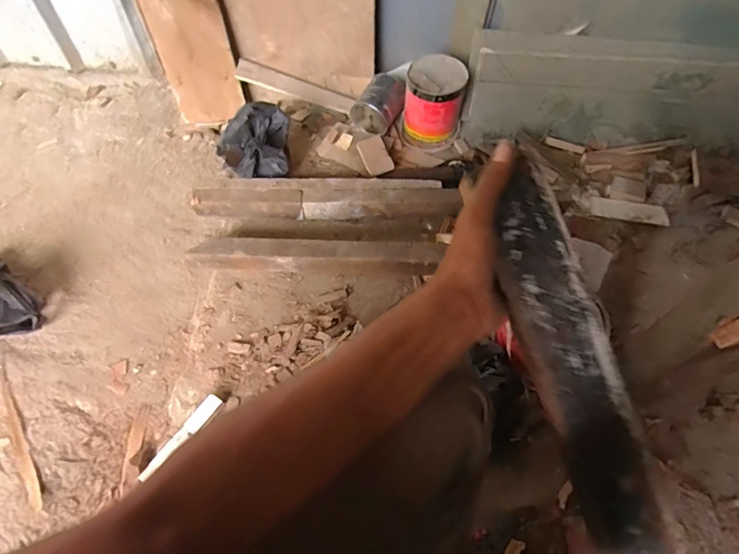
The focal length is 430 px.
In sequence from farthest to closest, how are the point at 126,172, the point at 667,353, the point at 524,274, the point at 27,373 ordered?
the point at 126,172 → the point at 27,373 → the point at 667,353 → the point at 524,274

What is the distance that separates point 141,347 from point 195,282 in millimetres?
180

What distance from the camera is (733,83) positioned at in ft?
3.59

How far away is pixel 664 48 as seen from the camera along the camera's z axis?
1083 mm

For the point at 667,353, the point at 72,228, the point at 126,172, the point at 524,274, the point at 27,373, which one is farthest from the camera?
the point at 126,172

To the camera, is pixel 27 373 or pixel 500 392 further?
pixel 27 373

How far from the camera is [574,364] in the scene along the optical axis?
33.5cm

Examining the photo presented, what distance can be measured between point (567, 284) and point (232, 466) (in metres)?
0.28

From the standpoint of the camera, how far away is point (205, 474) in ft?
0.87

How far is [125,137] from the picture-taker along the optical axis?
121.9 centimetres

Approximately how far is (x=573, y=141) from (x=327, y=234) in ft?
2.29

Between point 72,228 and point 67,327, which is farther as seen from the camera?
point 72,228

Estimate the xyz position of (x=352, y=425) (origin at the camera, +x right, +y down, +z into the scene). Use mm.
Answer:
(-12, 102, 294)

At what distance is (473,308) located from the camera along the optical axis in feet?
1.03

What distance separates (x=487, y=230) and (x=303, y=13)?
3.320ft

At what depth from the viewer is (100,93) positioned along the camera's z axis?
132.4 cm

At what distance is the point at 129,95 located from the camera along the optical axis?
1.31 metres

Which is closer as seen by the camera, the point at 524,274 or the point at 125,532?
the point at 125,532

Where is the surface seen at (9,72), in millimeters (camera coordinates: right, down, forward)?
(-1135, -645, 1355)

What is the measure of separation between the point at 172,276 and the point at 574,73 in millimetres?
1112

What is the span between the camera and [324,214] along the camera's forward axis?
1.00 metres

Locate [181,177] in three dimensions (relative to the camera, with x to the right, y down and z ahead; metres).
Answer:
(-0.503, -0.267, 1.151)

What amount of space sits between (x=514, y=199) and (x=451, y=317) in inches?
4.33
